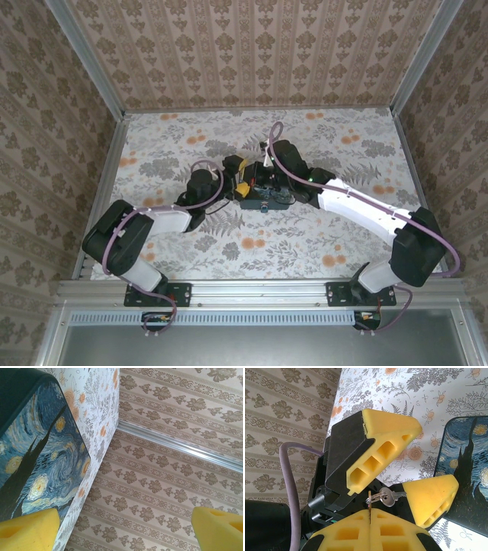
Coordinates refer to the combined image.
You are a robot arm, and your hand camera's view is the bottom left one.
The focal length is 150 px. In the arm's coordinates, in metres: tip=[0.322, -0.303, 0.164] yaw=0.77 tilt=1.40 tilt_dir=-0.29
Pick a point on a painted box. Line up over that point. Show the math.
Painted box: pixel (41, 456)
Where the gripper would land: (20, 477)
Error right in the picture ≈ 0.016 m
Error up in the picture ≈ -0.013 m (measured in the arm's xy plane; from this camera angle, the point appears above the landing spot)
Picture right, in the arm's axes = (cos(yaw), sin(yaw)) = (cos(0.77), sin(0.77)) = (0.718, 0.696)
Picture up, in the arm's axes = (-sin(yaw), cos(yaw)) = (-0.696, 0.718)
Move = error right × picture right + error up × picture up = 0.016 × (0.718, 0.696) + (-0.013) × (-0.696, 0.718) = (0.021, 0.002) m
Goal = tip + move = (0.322, -0.303) + (0.021, 0.002) = (0.343, -0.301) m
Distance to move = √(0.021² + 0.002²) = 0.021 m
Lined up to begin with (within 0.02 m)? 0.021 ≥ 0.02, so no
